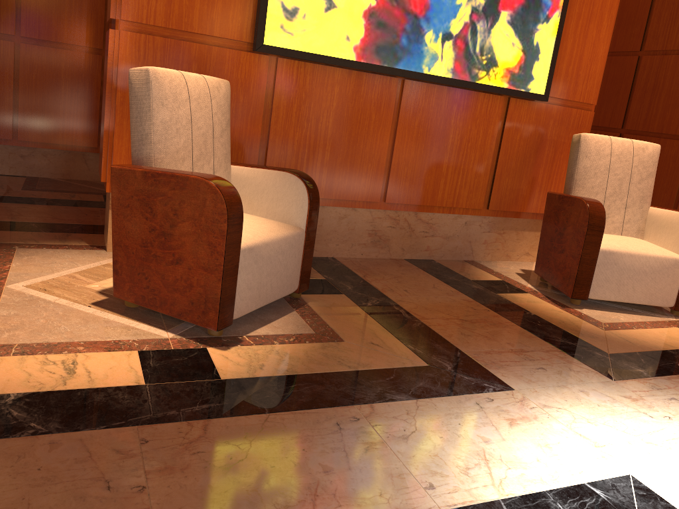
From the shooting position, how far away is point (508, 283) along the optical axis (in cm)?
361

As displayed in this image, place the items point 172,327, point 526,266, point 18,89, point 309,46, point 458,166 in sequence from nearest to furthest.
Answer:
point 172,327
point 309,46
point 458,166
point 526,266
point 18,89

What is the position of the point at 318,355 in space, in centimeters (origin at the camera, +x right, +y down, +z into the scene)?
(-8, 47, 219)

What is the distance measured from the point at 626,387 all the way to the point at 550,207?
1574 mm

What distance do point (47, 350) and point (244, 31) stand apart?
1.88 m

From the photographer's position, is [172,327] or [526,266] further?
[526,266]

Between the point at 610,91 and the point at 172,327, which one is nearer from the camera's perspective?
the point at 172,327

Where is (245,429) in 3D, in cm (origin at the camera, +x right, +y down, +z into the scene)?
(-26, 56, 164)

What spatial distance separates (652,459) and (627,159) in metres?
2.31

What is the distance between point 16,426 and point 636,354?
2.49m

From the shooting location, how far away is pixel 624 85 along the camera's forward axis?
20.4 ft

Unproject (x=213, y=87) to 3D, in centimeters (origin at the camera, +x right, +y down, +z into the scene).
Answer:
(-56, -64, 260)

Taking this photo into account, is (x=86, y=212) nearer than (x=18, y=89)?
Yes

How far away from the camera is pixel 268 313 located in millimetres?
2551

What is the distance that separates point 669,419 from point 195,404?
64.4 inches

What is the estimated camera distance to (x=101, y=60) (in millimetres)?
4788

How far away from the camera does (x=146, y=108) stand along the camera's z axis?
7.53 feet

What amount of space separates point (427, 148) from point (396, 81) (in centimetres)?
46

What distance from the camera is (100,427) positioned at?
61.3 inches

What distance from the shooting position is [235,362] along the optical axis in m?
2.04

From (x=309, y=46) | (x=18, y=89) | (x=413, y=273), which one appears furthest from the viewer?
(x=18, y=89)

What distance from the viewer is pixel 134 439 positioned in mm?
1531

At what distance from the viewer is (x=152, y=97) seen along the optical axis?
2.29m
